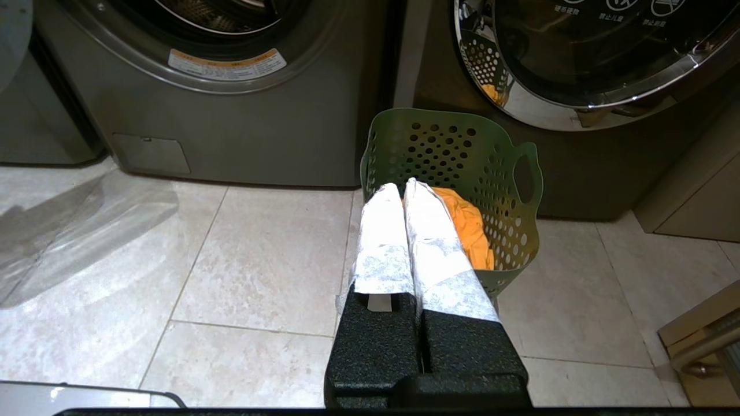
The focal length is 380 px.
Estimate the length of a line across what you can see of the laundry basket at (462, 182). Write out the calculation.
Physical size ≈ 38.4 cm
Endpoints: (376, 115), (538, 241)
Size in pixels = √((538 - 376)² + (241 - 115)²) = 205 px
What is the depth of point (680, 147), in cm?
82.7
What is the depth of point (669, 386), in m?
0.752
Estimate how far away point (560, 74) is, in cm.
71.9
